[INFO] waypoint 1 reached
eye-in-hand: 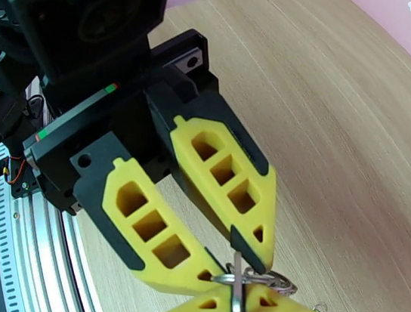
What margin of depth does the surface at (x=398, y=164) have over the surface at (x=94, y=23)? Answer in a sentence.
From the camera, the surface at (x=398, y=164) is more distant than the surface at (x=94, y=23) by 34.9 cm.
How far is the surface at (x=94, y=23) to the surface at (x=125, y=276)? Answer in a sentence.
Measured in 3D, the distance from the surface at (x=94, y=23) to the surface at (x=125, y=276) is 36.3 cm.
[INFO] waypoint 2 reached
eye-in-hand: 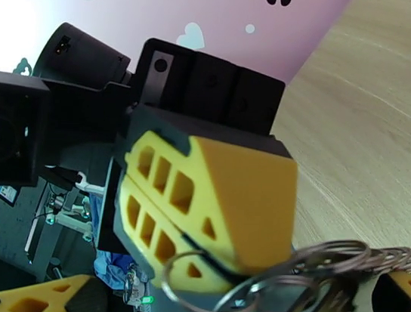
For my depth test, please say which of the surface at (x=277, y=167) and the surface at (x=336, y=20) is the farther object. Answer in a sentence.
Out of the surface at (x=277, y=167) and the surface at (x=336, y=20), the one further from the camera is the surface at (x=336, y=20).
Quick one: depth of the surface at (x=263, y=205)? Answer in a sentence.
Looking through the camera, the surface at (x=263, y=205) is about 8.0 cm away.
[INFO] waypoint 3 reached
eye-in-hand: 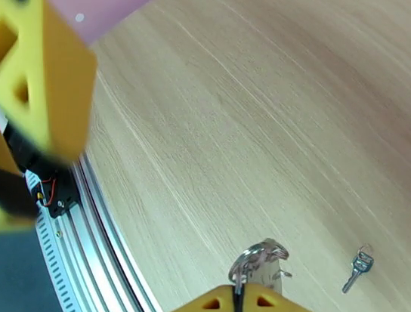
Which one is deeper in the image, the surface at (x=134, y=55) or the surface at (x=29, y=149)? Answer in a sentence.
When the surface at (x=29, y=149) and the surface at (x=134, y=55) are compared by camera distance, the farther is the surface at (x=134, y=55).
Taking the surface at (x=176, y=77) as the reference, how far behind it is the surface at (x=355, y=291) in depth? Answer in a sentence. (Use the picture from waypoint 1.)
Subtracting the depth of the surface at (x=176, y=77) from that of the surface at (x=355, y=291) gives 21.0 cm.
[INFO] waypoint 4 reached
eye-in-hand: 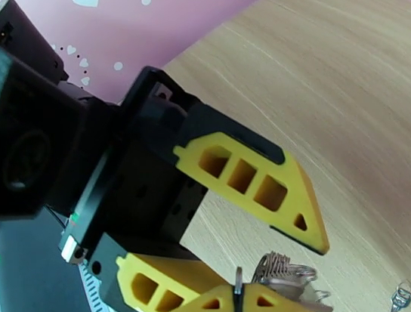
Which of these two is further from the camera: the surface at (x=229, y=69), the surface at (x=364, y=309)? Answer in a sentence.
Of the surface at (x=229, y=69) and the surface at (x=364, y=309), the more remote from the camera is the surface at (x=229, y=69).
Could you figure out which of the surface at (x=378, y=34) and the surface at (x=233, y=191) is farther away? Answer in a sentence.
Seen from the camera, of the surface at (x=378, y=34) and the surface at (x=233, y=191) the further one is the surface at (x=378, y=34).
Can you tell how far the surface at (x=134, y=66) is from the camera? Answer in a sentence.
From the look of it, the surface at (x=134, y=66) is 77.1 cm from the camera.
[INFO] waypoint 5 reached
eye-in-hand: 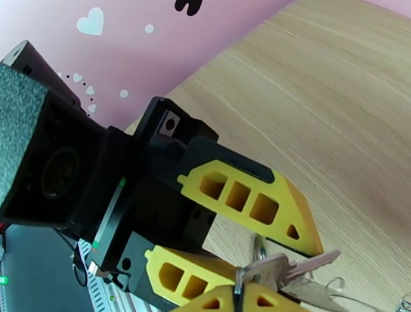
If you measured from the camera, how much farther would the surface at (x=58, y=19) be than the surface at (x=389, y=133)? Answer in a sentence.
Behind the surface at (x=389, y=133), at a greater camera distance, sits the surface at (x=58, y=19), by 19.0 cm.
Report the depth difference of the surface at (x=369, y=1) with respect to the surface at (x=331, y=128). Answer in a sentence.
The surface at (x=369, y=1) sits deeper in the scene than the surface at (x=331, y=128), by 14.1 cm.
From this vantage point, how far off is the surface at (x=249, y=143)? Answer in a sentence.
Relative to the camera, the surface at (x=249, y=143) sits at a depth of 54.7 cm.
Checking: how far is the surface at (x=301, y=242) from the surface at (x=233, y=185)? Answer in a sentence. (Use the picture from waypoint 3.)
The distance of the surface at (x=301, y=242) from the surface at (x=233, y=185) is about 11.7 cm.
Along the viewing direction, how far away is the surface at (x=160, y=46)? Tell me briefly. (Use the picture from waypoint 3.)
The depth at the surface at (x=160, y=46) is 57.3 cm.
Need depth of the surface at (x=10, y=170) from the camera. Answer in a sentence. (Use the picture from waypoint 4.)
The image puts the surface at (x=10, y=170) at a depth of 7.4 cm.
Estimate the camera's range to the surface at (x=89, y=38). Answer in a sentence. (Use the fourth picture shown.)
Seen from the camera, the surface at (x=89, y=38) lies at a depth of 67.3 cm.
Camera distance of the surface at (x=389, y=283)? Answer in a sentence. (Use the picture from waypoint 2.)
The distance between the camera and the surface at (x=389, y=283) comes out to 7.9 cm.
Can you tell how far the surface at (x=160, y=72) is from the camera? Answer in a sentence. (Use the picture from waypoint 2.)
The surface at (x=160, y=72) appears at a camera distance of 13.7 cm.
